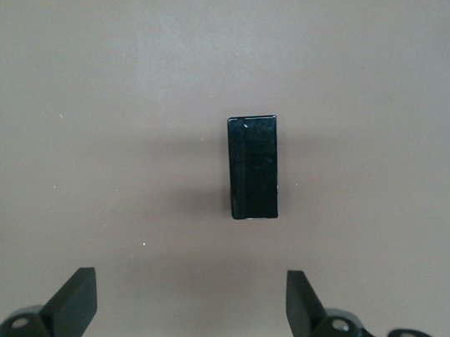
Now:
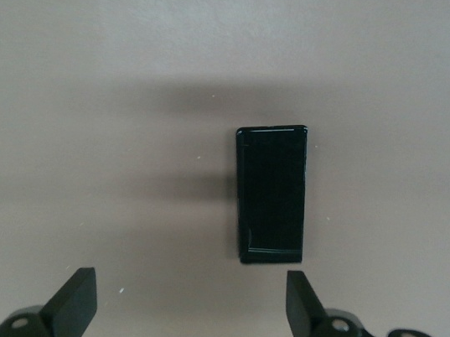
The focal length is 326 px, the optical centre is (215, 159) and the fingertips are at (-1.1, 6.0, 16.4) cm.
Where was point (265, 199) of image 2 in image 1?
[249, 168]
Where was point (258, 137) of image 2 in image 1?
[242, 123]
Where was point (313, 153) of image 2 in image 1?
[282, 135]
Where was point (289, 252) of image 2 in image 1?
[268, 209]
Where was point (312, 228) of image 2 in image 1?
[285, 192]
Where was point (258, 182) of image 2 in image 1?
[243, 155]
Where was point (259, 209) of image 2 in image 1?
[245, 175]
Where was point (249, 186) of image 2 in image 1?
[237, 159]
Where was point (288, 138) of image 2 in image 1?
[263, 123]
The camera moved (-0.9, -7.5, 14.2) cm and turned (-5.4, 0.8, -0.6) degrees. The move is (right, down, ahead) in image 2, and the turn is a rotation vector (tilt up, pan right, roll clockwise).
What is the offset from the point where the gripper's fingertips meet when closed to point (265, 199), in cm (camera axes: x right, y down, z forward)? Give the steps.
Match in image 1: (249, 168)
Lens distortion: small
Corrected for the turn = (249, 168) rotated by (5.4, -0.8, 0.6) degrees = (245, 138)
Parallax in y = 138 - 199 = -61 px
Pixels from centre = 138 - 159 = -21 px
Depth = (focal length * move down - pixels from centre * move ahead) / parallax = (326 * (-7.5) - (-21) * 14.2) / (-61) = (-2445 - (-298.2)) / (-61) = -2146.8 / (-61) = 35.2 cm
Right of the camera = (x - centre x) * depth / focal length = (265 - 215) * 35.2 / 326 = 5.4 cm
Down from the camera = (y - centre y) * depth / focal length = (199 - 159) * 35.2 / 326 = 4.3 cm
From the fingertips = (right, down, depth) - fingertips = (5.4, 4.3, 35.2) - (-1.1, 6.0, 16.4) = (6.5, -1.7, 18.8) cm
Between the fingers? no
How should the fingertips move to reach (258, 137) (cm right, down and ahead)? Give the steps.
Match in image 1: (242, 123)
Lens distortion: small
Corrected for the turn = (242, 123) rotated by (5.4, -0.8, 0.6) degrees = (238, 92)
Parallax in y = 92 - 137 = -45 px
Pixels from centre = 92 - 159 = -67 px
Depth = (focal length * move down - pixels from centre * move ahead) / parallax = (326 * (-7.5) - (-67) * 14.2) / (-45) = (-2445 - (-951.4)) / (-45) = -1493.6 / (-45) = 33.2 cm
Right of the camera = (x - centre x) * depth / focal length = (258 - 215) * 33.2 / 326 = 4.4 cm
Down from the camera = (y - centre y) * depth / focal length = (137 - 159) * 33.2 / 326 = -2.2 cm
From the fingertips = (right, down, depth) - fingertips = (4.4, -2.2, 33.2) - (-1.1, 6.0, 16.4) = (5.5, -8.2, 16.8) cm
Between the fingers? no
